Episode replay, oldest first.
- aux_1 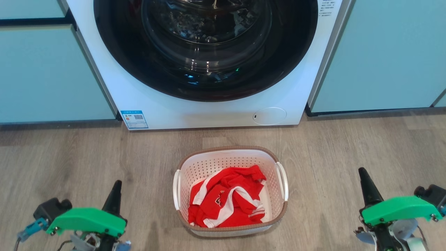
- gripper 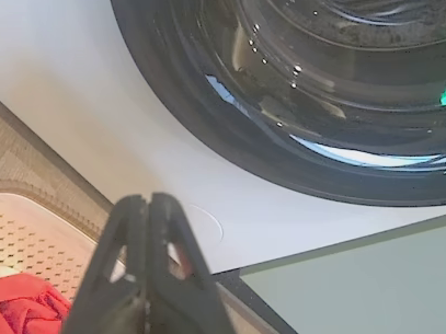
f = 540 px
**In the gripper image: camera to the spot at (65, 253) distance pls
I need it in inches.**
20.6 inches

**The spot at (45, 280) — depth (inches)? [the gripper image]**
21.6 inches

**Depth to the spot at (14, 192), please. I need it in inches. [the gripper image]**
17.6 inches

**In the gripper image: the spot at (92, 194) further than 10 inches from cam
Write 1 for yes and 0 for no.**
1

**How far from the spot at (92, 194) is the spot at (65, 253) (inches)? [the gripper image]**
8.2 inches

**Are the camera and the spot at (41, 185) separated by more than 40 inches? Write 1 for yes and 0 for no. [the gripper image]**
0

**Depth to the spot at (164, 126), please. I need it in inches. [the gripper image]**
23.2 inches

